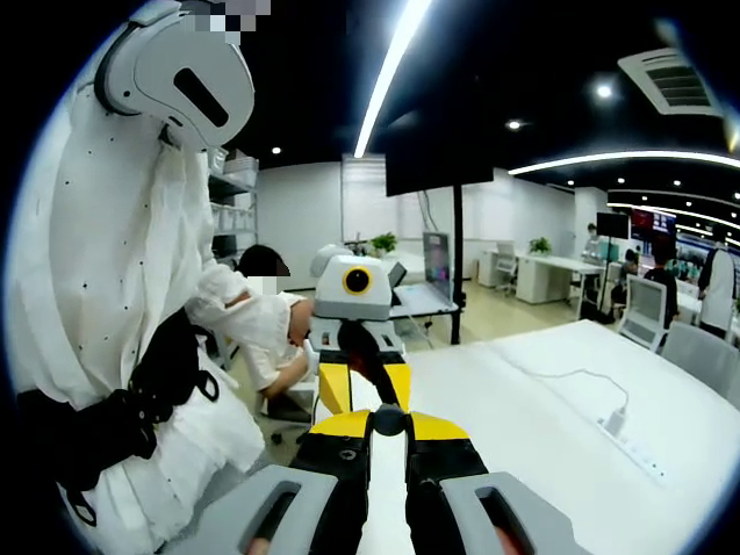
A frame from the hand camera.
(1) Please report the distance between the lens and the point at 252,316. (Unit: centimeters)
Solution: 30.8 cm
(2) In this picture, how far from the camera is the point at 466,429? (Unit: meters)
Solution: 0.384 m
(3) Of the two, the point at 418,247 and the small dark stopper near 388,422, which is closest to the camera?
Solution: The small dark stopper near 388,422
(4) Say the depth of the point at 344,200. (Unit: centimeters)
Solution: 448.6 cm
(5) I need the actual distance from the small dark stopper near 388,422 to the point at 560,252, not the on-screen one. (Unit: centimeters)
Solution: 676.3 cm
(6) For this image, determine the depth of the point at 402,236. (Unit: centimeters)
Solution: 470.5 cm
